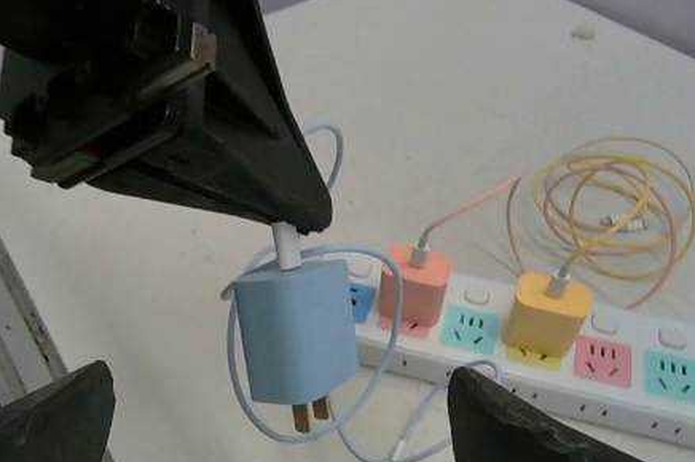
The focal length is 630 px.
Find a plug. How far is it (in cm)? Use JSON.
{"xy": [550, 309], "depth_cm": 36.5}
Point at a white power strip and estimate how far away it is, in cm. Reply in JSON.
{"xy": [671, 381], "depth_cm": 37.7}
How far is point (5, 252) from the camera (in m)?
0.524
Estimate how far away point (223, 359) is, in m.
0.441
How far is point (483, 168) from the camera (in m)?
0.560
